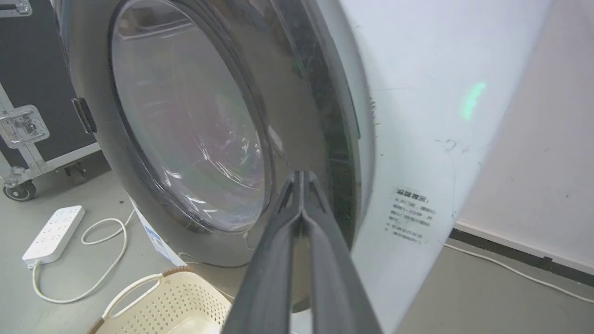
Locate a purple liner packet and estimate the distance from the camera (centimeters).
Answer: The camera can't see the purple liner packet from here.
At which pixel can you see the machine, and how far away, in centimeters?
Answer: column 418, row 116, 14.1 cm
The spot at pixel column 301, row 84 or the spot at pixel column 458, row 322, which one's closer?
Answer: The spot at pixel column 301, row 84.
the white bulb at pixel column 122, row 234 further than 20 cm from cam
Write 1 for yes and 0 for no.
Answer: I can't see the white bulb here.
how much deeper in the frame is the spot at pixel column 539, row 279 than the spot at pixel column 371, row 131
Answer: Approximately 43.8 cm.
